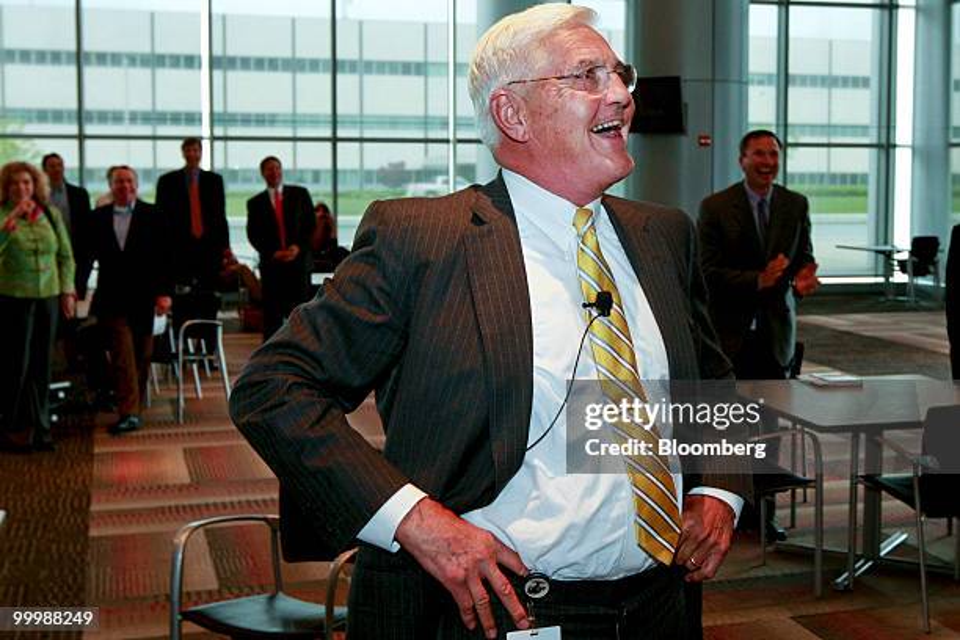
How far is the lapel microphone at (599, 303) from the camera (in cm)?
186.5
